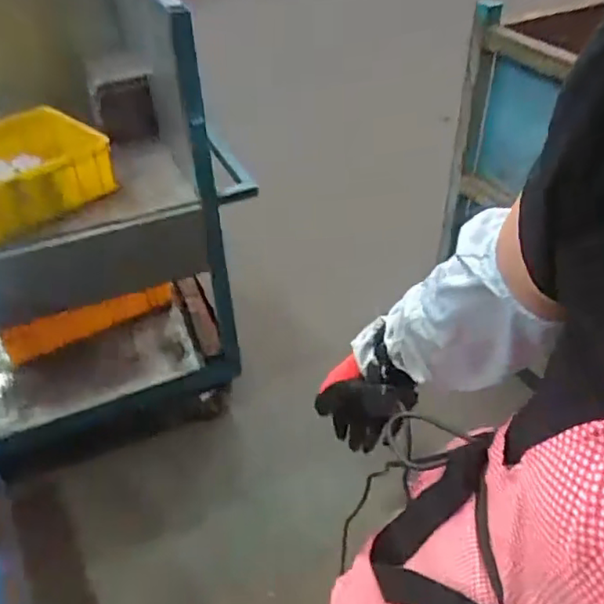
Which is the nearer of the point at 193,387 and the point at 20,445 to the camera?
the point at 20,445

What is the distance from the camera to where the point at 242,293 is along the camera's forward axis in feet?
6.005

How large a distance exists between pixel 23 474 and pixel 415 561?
5.023 feet

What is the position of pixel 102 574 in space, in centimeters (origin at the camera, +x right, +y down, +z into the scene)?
(-62.2, 85.4, 195.2)

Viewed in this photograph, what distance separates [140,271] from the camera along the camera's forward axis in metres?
1.542

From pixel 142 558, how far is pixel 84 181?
1117mm

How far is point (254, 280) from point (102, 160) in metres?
0.549

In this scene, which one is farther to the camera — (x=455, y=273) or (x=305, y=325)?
(x=305, y=325)

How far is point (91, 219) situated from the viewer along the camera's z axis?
4.595 feet

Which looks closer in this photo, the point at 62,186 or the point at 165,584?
the point at 62,186

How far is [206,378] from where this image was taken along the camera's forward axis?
1885mm

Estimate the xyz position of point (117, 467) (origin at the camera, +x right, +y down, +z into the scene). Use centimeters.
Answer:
(-55.4, 50.1, 188.8)

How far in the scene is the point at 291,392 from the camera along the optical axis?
210.8 centimetres

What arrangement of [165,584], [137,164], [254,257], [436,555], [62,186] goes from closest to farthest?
[436,555] → [62,186] → [137,164] → [254,257] → [165,584]

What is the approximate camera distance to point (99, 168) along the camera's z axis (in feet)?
4.850

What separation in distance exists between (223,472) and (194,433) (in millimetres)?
198

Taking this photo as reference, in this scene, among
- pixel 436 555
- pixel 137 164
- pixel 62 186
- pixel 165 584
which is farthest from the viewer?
pixel 165 584

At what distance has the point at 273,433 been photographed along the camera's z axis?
2140 mm

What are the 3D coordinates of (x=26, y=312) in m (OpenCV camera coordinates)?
(-0.635, 0.024, 1.459)

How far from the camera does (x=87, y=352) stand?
1934 millimetres

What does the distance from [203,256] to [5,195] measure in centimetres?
48.4

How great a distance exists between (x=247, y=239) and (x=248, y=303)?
0.248 m

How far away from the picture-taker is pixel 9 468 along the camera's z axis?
1.676 meters
